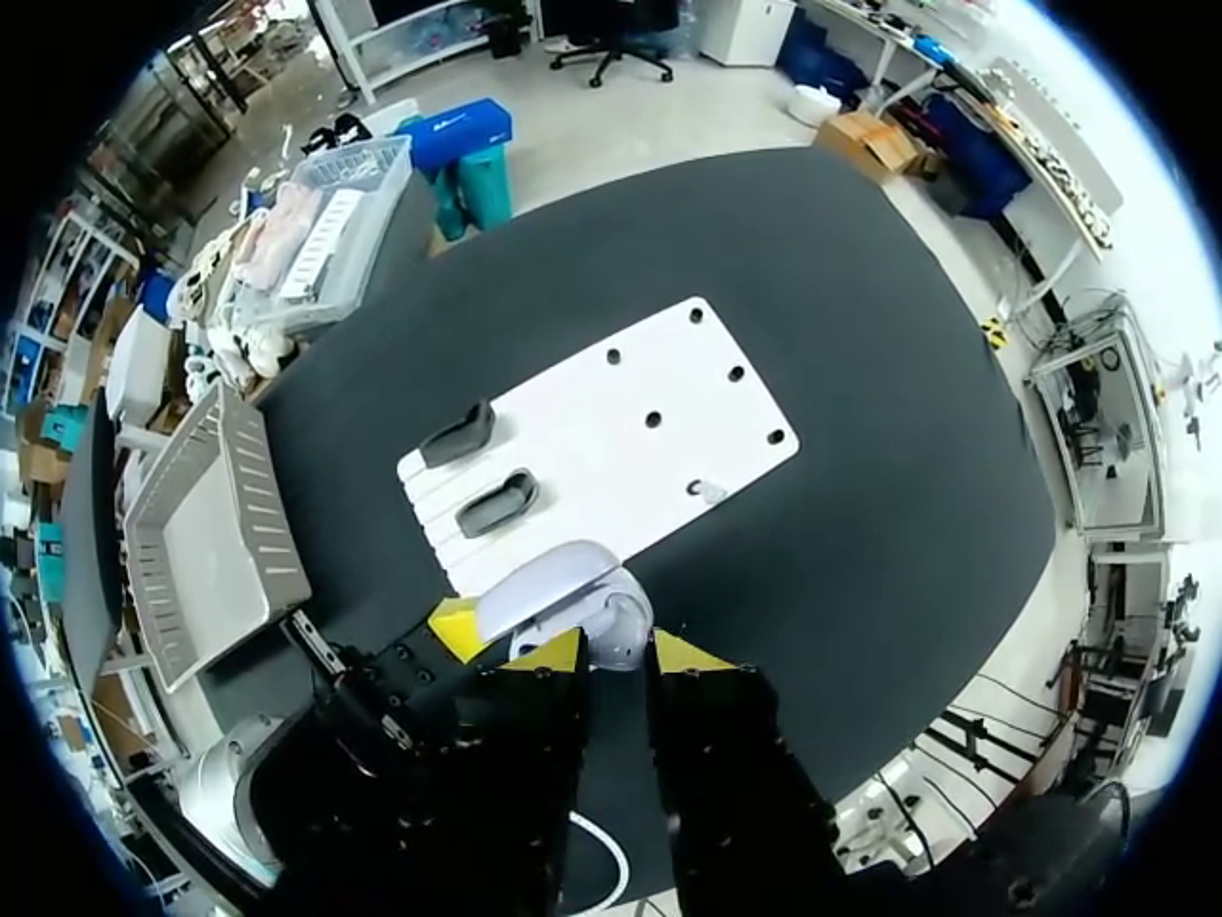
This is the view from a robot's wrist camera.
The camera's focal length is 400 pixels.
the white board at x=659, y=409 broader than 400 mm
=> no
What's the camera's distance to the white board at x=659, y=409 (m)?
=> The white board at x=659, y=409 sits about 0.309 m away.
